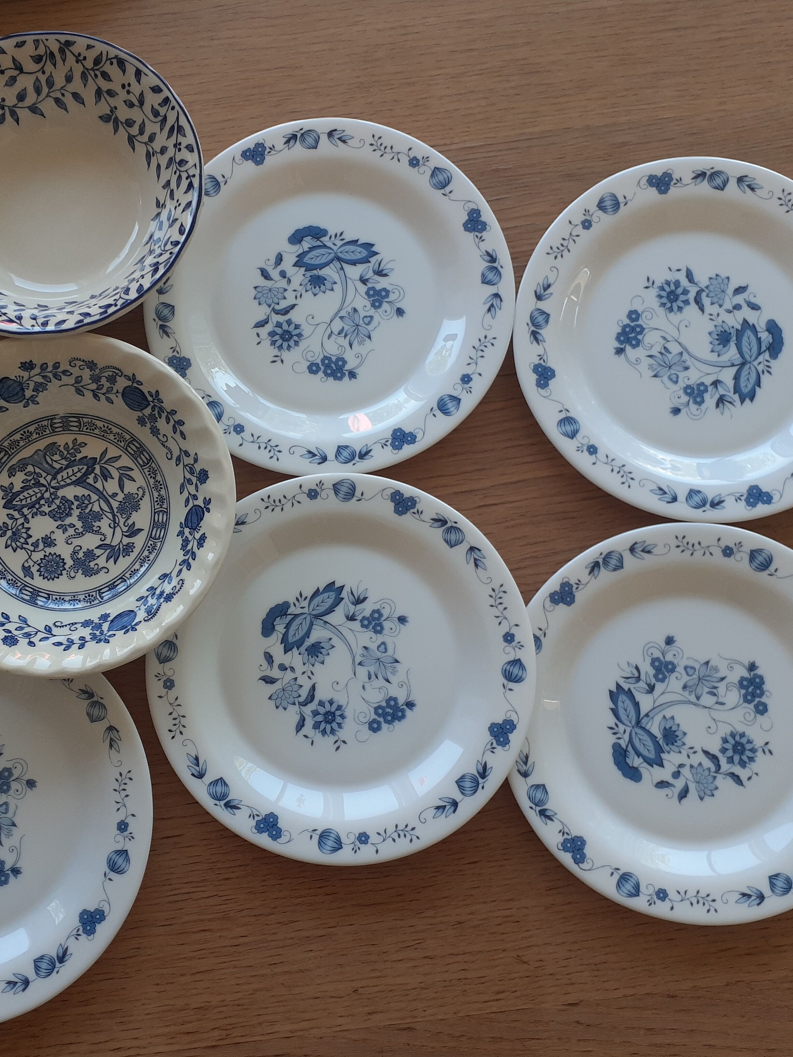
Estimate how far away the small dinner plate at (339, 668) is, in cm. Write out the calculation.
Edges: (145, 668), (536, 670)
Physical span: about 19.2 cm
Span in the image = sqrt((536 - 145)^2 + (670 - 668)^2) = 391 px
Focal length: about 1100 px
Distance = focal length * physical span / span in the image = 1100 * 19.2 / 391 = 54.0 cm
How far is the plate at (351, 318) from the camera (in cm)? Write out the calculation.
Edges: (142, 306), (514, 304)
Physical span: about 19.3 cm
Span in the image = sqrt((514 - 142)^2 + (306 - 304)^2) = 372 px
Distance = focal length * physical span / span in the image = 1100 * 19.3 / 372 = 57.1 cm
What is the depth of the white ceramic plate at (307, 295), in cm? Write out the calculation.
Edges: (143, 305), (514, 305)
Physical span: about 19.3 cm
Span in the image = 514 - 143 = 371 px
Distance = focal length * physical span / span in the image = 1100 * 19.3 / 371 = 57.2 cm
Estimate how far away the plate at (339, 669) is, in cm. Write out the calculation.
Edges: (144, 669), (536, 669)
Physical span: about 19.2 cm
Span in the image = 536 - 144 = 392 px
Distance = focal length * physical span / span in the image = 1100 * 19.2 / 392 = 53.9 cm
